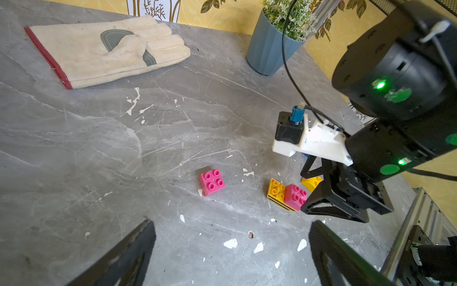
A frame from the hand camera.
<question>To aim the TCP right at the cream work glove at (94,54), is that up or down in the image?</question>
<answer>up</answer>
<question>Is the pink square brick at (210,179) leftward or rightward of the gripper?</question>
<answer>left</answer>
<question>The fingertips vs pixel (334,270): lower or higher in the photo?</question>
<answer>higher</answer>
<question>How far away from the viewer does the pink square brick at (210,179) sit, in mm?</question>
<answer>251</answer>
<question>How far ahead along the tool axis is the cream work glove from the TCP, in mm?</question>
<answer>253</answer>
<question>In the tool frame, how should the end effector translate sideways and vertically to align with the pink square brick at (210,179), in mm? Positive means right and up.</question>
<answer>(-31, -78)</answer>
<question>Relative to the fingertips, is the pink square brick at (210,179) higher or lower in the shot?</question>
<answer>higher</answer>
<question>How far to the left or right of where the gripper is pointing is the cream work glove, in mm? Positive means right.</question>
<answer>-240</answer>
